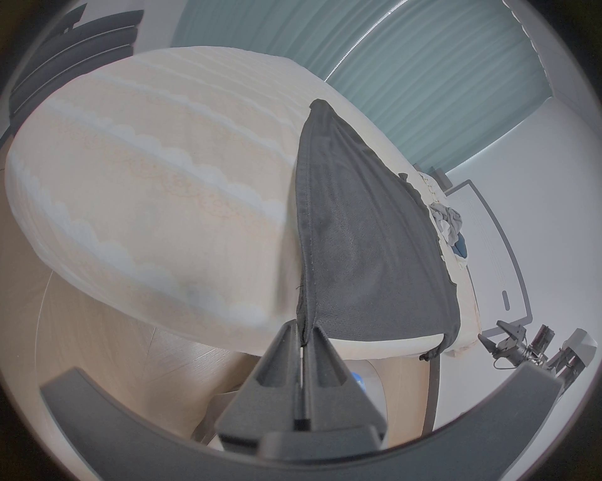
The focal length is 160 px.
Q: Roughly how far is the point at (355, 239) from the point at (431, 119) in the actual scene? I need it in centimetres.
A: roughly 193.2 centimetres
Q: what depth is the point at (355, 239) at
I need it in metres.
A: roughly 0.170 metres
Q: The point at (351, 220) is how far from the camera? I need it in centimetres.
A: roughly 17.8 centimetres
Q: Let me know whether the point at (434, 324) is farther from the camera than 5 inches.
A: yes
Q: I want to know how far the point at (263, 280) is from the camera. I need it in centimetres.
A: roughly 10.1 centimetres
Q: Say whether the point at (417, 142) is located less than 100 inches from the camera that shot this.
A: yes
